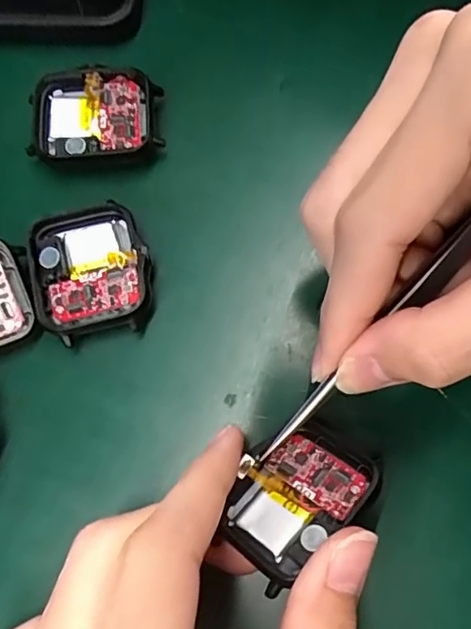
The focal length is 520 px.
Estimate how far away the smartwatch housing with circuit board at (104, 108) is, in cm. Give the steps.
Endpoints: (31, 96), (164, 96)
True span ≈ 5.0 cm
Span in the image = 164 - 31 = 133 px
Depth = focal length * true span / span in the image = 520 * 5.0 / 133 = 19.5 cm
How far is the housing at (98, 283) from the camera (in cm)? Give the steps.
Endpoints: (72, 212), (72, 347)
True span ≈ 4.7 cm
Span in the image = 347 - 212 = 135 px
Depth = focal length * true span / span in the image = 520 * 4.7 / 135 = 18.1 cm
